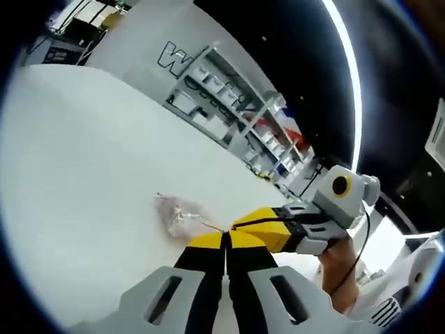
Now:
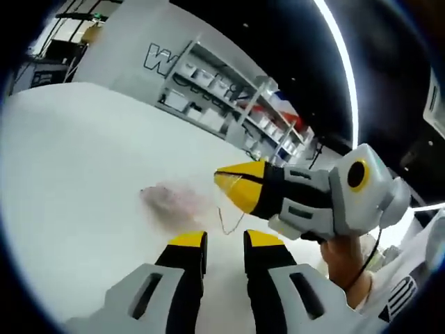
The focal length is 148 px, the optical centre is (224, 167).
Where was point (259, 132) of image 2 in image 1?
[260, 146]
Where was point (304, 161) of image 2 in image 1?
[302, 180]
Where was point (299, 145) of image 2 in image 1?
[298, 163]
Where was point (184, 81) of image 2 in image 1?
[195, 85]
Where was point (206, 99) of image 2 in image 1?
[213, 105]
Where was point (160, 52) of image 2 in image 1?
[175, 52]
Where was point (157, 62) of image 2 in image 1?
[171, 61]
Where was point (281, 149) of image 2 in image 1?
[280, 165]
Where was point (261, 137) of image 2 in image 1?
[262, 151]
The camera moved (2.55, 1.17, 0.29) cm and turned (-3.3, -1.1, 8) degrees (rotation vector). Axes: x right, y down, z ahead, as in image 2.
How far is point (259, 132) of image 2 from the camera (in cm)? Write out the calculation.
Match in image 1: (260, 146)
Lens distortion: small
Without the rotation = (260, 146) rotated by (3.3, 1.1, -8) degrees = (259, 132)
Shift in x = 259 - 259 = 0 px, too small to triangulate
Depth ≈ 392.7 cm
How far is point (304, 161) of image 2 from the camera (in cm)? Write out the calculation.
Match in image 1: (302, 180)
Lens distortion: too large to triangulate
Depth ≈ 485.2 cm
